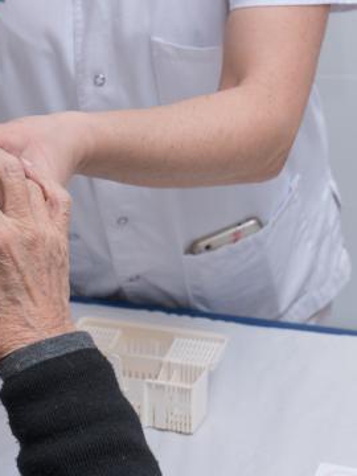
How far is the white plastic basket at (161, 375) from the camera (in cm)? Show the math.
Edges: (77, 325), (225, 347)
Physical span: about 12.3 cm
Span in pixels = sqrt((225 - 77)^2 + (347 - 325)^2) = 150 px
Focal length: about 1750 px
Depth = focal length * physical span / span in pixels = 1750 * 12.3 / 150 = 143.5 cm
